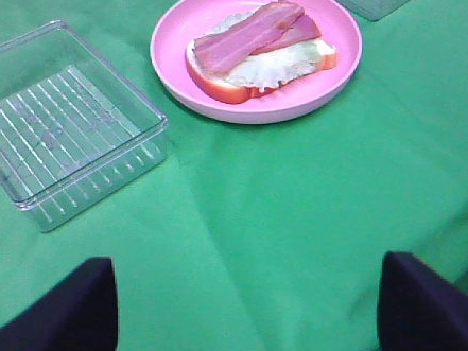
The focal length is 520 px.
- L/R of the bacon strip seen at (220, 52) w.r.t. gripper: left
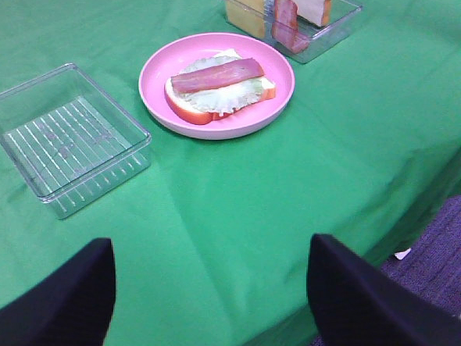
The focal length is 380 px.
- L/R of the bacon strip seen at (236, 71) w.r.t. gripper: right
